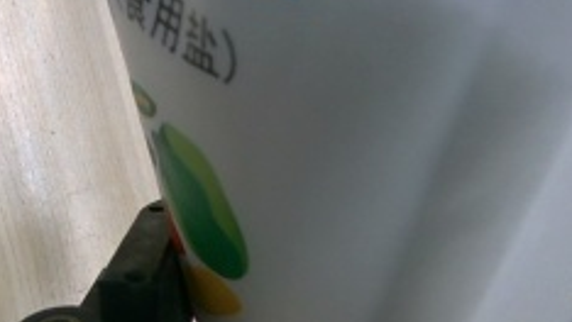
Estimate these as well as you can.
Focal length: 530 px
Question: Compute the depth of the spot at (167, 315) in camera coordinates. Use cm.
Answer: 7.5cm

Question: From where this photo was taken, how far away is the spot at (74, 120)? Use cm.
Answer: 18.6cm

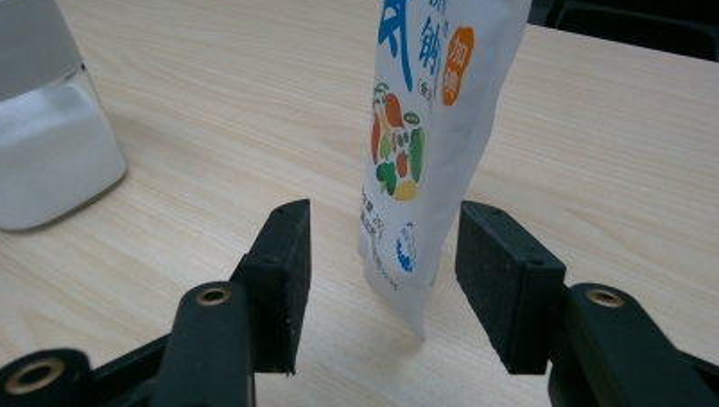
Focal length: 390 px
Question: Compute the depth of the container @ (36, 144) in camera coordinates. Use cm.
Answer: 17.8cm

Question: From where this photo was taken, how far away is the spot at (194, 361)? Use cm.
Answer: 5.4cm

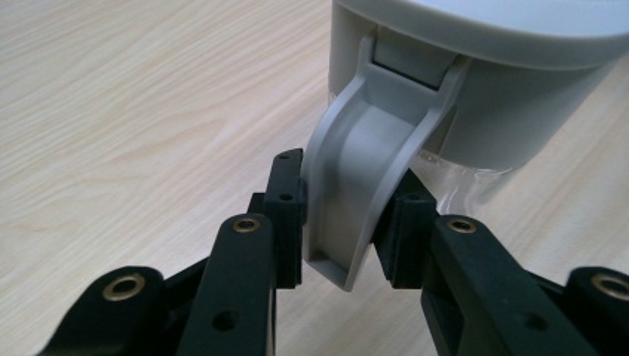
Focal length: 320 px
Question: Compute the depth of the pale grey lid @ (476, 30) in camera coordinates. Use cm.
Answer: 6.1cm

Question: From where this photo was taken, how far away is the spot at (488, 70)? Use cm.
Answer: 6.9cm

